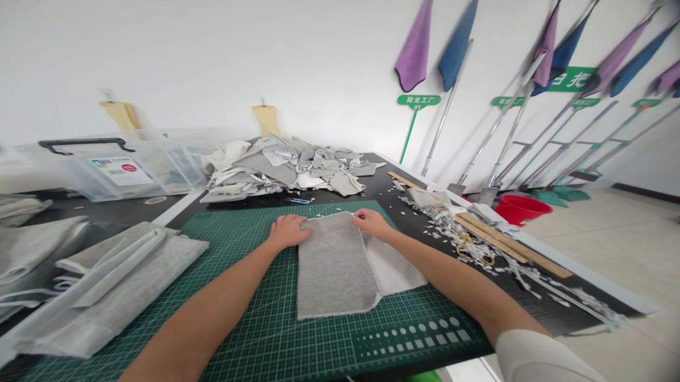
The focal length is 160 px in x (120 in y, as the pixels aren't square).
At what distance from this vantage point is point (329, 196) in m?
0.656

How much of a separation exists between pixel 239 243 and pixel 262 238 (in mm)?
56

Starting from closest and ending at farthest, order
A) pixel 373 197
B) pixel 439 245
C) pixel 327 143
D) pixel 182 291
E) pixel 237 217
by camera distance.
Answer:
pixel 182 291
pixel 439 245
pixel 237 217
pixel 373 197
pixel 327 143

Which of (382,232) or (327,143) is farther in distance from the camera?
(327,143)

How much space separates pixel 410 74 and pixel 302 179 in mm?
1056

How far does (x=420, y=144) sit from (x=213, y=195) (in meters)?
1.448

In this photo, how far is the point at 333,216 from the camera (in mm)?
465

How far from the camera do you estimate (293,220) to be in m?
0.436

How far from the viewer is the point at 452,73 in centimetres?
96.0

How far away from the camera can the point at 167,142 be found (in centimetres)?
87.0

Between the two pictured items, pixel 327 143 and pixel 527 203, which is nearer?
pixel 327 143

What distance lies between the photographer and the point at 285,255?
1.242ft

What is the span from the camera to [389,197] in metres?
0.640

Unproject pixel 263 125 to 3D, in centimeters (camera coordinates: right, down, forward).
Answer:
(-46.1, -53.5, 102.4)

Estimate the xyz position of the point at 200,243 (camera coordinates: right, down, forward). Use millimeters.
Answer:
(-333, 176, 398)

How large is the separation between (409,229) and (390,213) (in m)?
0.093

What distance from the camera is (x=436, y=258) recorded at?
294 mm

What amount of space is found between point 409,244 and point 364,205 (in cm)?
26.0

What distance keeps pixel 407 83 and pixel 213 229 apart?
1.384 meters

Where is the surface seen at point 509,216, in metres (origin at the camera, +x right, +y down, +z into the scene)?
(1.765, 0.367, 1.658)

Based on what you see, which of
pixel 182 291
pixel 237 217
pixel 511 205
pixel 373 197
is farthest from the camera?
pixel 511 205

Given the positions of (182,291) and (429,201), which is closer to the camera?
(182,291)

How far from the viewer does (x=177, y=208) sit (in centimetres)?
60.7
